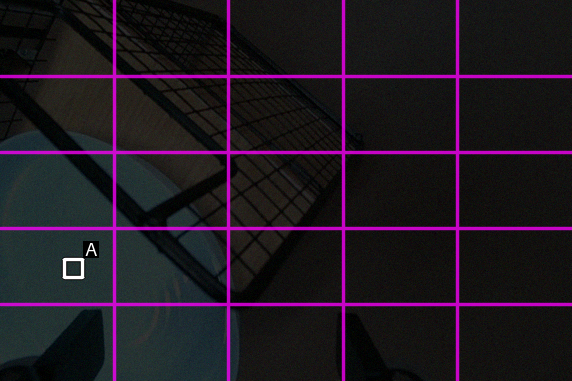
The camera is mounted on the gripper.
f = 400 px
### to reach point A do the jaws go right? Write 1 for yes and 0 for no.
0

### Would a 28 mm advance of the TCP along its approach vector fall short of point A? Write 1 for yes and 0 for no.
1

